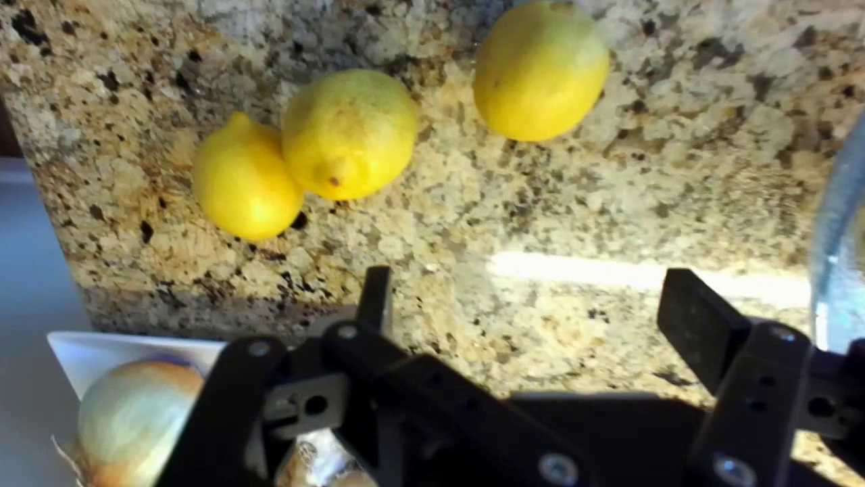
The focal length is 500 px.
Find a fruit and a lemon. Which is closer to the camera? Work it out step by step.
Fruit: pixel (247, 191), depth ~ 25.0 cm
Lemon: pixel (542, 72), depth ~ 19.9 cm
Compare the depths: 19.9 < 25.0
Answer: lemon
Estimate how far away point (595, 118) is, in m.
0.26
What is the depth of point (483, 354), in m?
0.35
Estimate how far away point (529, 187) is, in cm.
28.5
